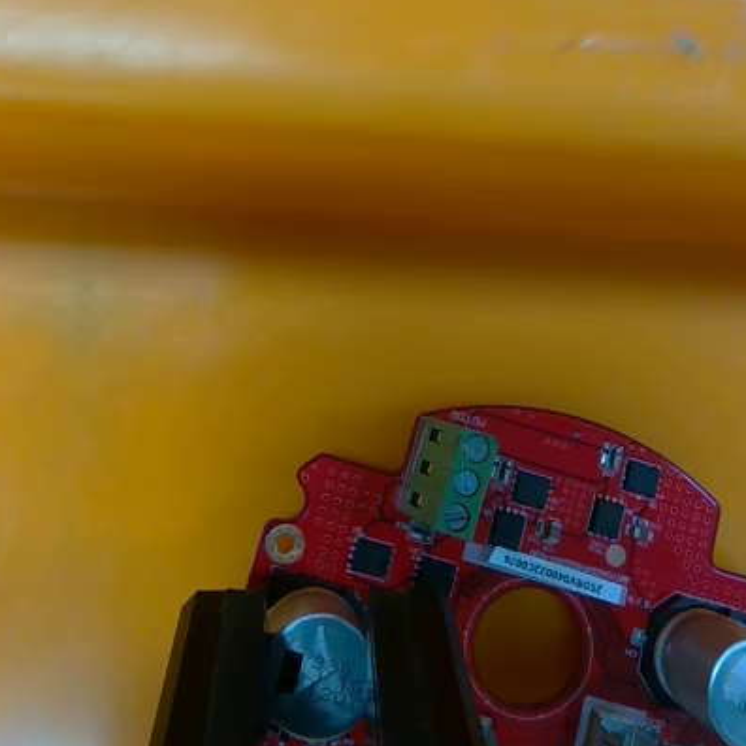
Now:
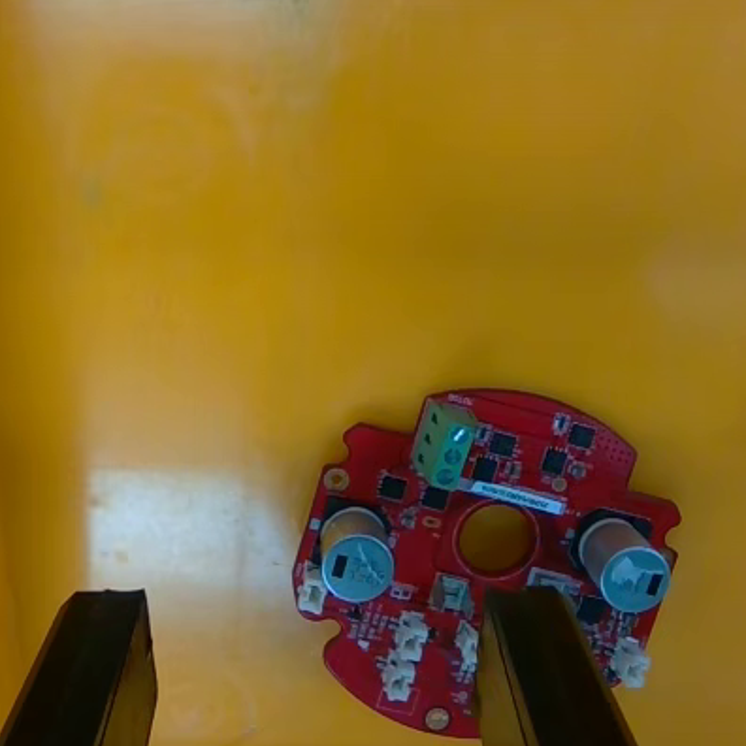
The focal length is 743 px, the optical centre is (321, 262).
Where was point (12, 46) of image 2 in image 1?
out of view
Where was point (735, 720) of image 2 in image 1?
out of view
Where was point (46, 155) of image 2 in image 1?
out of view
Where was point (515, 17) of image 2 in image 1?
[353, 367]
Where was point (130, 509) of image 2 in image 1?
out of view
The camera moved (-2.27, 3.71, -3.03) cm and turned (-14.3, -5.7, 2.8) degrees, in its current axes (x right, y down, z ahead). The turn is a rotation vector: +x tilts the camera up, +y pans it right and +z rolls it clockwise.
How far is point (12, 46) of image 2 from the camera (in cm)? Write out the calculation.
In image 1: out of view, so can't triangulate
Depth ≈ 15.9 cm
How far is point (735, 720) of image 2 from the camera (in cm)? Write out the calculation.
In image 1: out of view, so can't triangulate
Depth ≈ 20.5 cm
